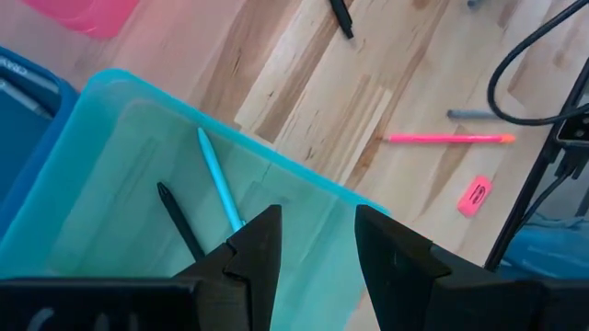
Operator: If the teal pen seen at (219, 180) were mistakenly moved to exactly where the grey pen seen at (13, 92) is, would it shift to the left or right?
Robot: left
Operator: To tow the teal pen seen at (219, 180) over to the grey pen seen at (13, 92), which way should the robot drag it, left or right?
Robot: left
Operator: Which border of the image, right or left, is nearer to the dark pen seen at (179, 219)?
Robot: left
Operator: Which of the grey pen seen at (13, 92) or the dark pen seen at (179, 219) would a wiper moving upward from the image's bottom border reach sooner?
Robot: the dark pen
